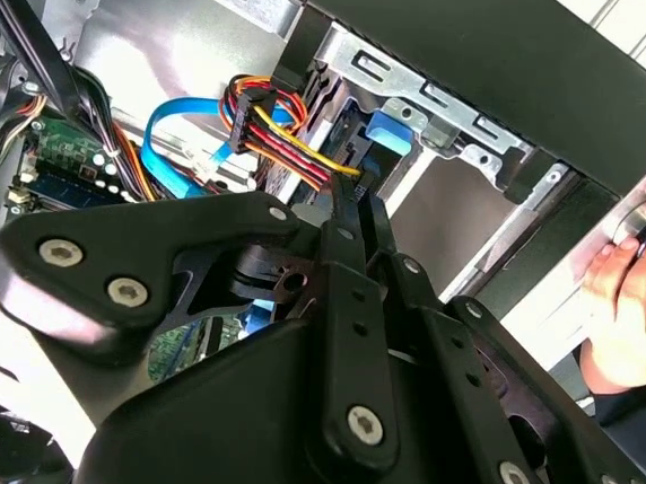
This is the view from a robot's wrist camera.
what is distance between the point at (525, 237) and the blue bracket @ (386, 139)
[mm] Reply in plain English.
That's roughly 67 mm.
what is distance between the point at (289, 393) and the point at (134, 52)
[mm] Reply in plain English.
That's roughly 285 mm.
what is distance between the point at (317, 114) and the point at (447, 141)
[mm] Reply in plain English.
That's roughly 63 mm.
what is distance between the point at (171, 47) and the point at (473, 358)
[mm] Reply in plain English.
That's roughly 277 mm.
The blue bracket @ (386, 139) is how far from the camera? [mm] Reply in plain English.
That's 158 mm.
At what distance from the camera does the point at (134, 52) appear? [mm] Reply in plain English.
That's 288 mm.
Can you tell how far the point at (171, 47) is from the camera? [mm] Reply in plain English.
Approximately 287 mm.
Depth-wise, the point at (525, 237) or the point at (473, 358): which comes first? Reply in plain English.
The point at (473, 358) is in front.
